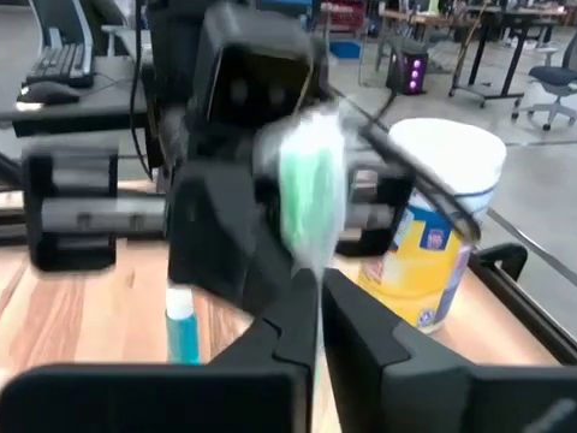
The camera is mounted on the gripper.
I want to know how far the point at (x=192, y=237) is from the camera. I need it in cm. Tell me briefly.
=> Somewhere near 16.0 cm.
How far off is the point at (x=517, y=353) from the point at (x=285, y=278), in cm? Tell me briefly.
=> Close to 40.1 cm.
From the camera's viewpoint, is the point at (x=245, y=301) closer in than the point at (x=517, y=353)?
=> Yes.
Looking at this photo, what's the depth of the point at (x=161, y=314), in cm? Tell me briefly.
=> Approximately 43.6 cm.
